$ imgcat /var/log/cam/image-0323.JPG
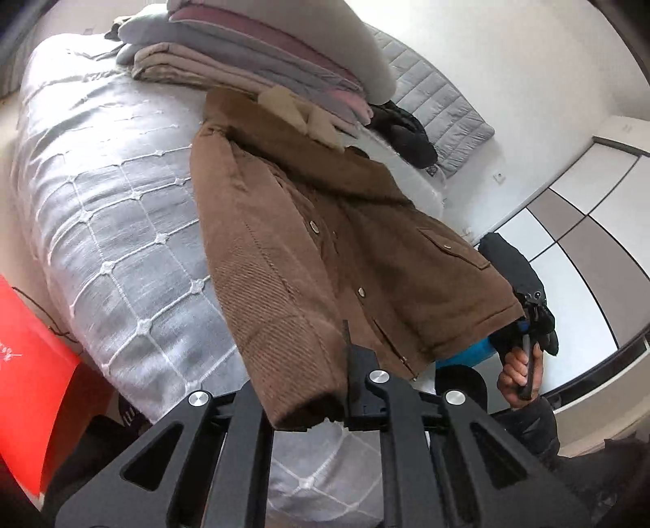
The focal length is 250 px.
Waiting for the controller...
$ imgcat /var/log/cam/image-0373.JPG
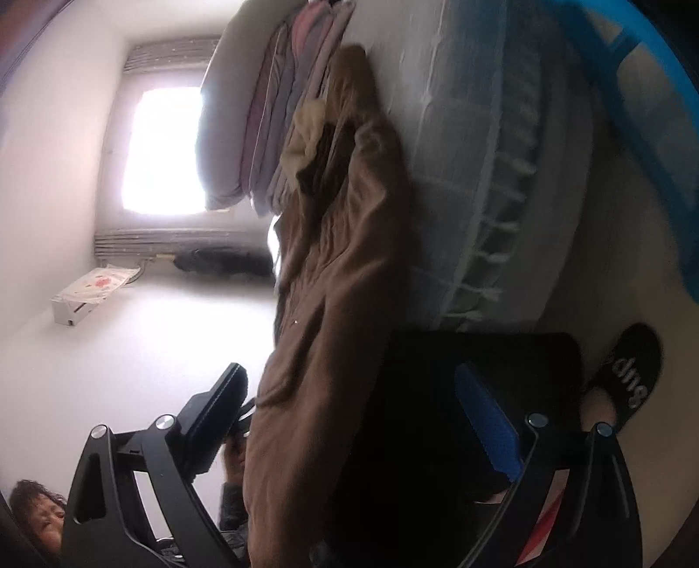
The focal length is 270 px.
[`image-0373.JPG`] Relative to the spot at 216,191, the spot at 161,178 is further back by 47.3 inches.
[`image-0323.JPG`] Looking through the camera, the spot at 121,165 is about 9.2 inches away.
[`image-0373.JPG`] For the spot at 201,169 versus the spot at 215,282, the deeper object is the spot at 215,282.
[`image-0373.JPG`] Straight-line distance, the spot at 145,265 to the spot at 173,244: 17.2 inches.
